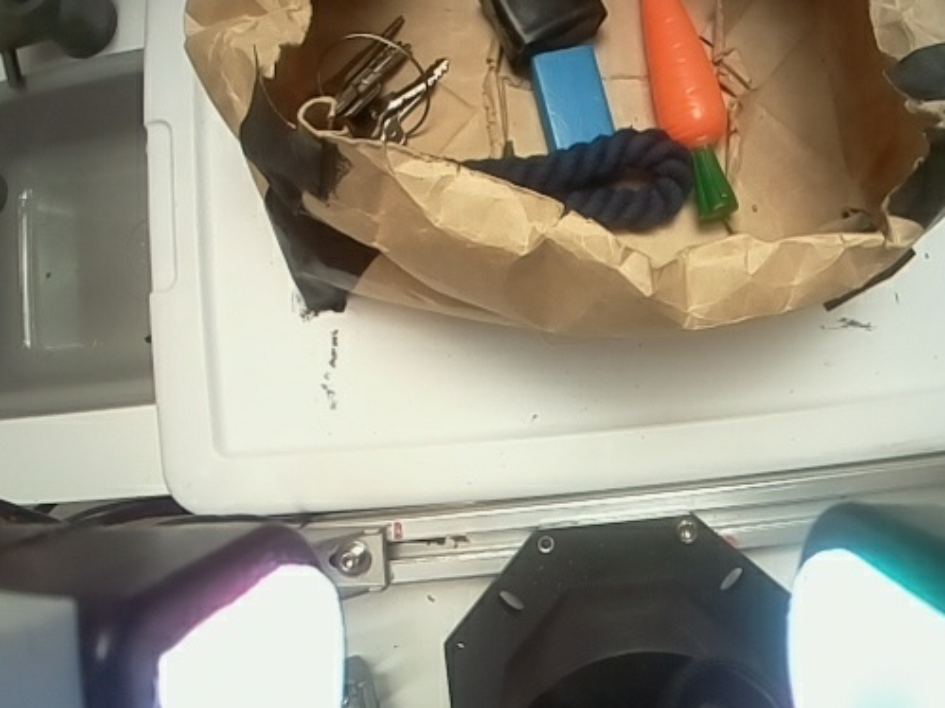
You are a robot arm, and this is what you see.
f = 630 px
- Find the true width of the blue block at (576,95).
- About 3.1 centimetres.
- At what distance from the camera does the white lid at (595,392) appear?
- Roughly 28.0 centimetres from the viewpoint.
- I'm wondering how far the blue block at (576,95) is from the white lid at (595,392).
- Best guess: 13.2 centimetres.
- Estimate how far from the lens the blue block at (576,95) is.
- That's 27.5 centimetres.
